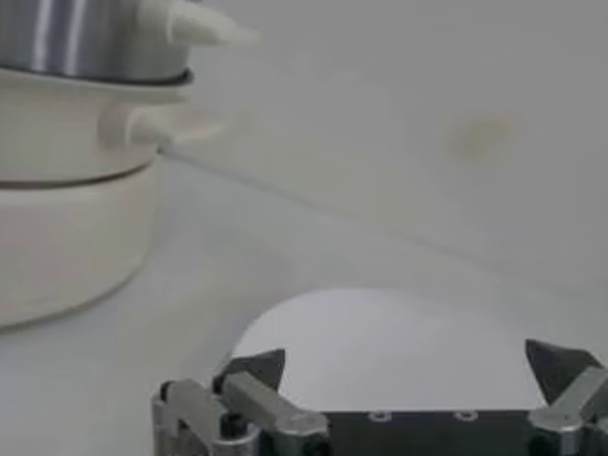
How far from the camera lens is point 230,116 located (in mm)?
724

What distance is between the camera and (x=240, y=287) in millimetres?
485

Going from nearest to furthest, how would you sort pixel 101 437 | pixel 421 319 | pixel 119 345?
1. pixel 101 437
2. pixel 119 345
3. pixel 421 319

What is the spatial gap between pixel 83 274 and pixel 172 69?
5.31 inches

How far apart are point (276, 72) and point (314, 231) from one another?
19.9 cm

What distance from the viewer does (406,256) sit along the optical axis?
651 millimetres

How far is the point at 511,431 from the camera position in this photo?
0.499 ft

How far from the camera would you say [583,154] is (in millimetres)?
658

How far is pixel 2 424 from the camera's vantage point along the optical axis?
300mm

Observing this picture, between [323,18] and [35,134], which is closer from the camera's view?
[35,134]

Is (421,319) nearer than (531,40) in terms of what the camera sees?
Yes

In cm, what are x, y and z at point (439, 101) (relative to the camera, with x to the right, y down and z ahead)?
(15.7, -14.6, 67.4)

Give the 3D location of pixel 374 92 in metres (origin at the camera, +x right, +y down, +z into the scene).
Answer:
(0.083, -0.157, 0.686)

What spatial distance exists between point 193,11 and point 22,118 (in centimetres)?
10.1

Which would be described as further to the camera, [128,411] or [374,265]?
[374,265]

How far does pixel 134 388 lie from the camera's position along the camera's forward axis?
34.5 centimetres

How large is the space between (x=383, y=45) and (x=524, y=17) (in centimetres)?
16.0

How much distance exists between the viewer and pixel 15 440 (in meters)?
0.292

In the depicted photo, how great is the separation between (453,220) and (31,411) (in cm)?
51.5

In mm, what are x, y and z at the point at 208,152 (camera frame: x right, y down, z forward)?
(-113, -92, 739)

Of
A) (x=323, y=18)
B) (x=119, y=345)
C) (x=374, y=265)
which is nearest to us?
(x=119, y=345)

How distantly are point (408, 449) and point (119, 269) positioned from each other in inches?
11.87

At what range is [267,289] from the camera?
49.6cm
